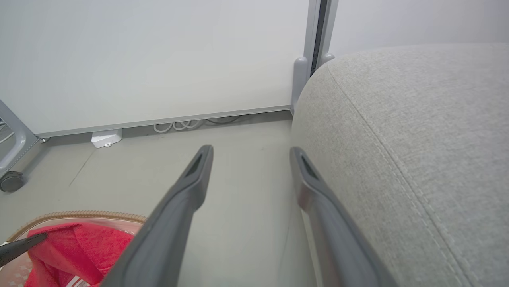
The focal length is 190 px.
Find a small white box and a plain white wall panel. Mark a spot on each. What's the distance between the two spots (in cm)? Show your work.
Small white box: pixel (105, 139), depth ~ 68.2 cm
Plain white wall panel: pixel (158, 60), depth ~ 52.3 cm
Difference across the image ~ 34.4 cm
Depth difference = 68.2 - 52.3 = 15.9 cm
Total distance = sqrt(difference across the image**2 + depth difference**2) = sqrt(34.4**2 + 15.9**2) = 37.9 cm
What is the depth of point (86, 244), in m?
0.314
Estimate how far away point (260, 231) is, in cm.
44.6
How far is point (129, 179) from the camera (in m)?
0.575
